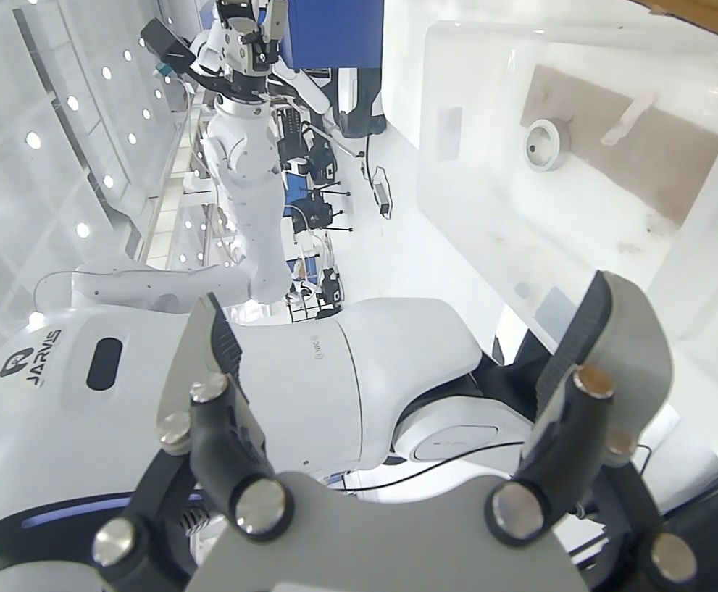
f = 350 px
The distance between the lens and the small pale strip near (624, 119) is 24 centimetres.
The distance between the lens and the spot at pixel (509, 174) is 38 centimetres.
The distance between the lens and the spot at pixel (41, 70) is 393 centimetres.
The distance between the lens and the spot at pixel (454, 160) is 40 centimetres.
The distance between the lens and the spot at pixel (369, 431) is 46 centimetres.
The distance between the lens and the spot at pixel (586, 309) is 9 centimetres.
